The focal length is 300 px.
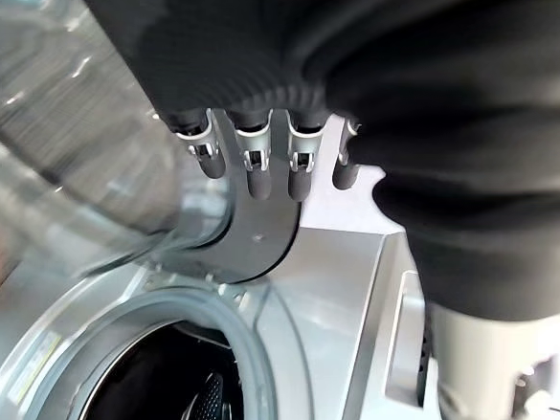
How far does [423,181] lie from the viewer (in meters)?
0.061

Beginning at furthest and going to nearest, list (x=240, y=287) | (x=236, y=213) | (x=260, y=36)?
(x=240, y=287)
(x=236, y=213)
(x=260, y=36)

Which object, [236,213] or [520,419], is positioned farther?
[236,213]

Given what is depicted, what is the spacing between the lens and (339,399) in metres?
0.257

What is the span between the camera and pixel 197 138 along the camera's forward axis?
0.455ft

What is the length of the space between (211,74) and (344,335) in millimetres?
273

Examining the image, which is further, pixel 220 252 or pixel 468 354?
pixel 220 252

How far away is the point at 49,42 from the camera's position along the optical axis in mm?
202

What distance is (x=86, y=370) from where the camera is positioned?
407 millimetres

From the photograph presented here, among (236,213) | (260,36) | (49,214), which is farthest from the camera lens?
(236,213)

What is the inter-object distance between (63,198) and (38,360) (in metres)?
0.335

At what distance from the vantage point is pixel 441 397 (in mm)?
86

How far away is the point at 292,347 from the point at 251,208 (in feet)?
0.506

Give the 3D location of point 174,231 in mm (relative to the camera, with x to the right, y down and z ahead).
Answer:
(-101, 21, 287)

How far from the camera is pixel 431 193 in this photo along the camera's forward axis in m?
0.062

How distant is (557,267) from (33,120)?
268 mm

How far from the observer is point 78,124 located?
0.712 ft

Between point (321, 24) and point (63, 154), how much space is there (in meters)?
0.224

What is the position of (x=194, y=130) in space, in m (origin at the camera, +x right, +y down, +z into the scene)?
(-0.036, -0.034, 0.131)

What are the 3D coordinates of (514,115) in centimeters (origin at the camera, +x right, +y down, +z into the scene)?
(3.4, -1.4, 4.5)

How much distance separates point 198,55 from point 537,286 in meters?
0.089

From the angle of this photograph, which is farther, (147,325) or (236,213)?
(147,325)

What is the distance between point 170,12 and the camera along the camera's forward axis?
0.067 metres
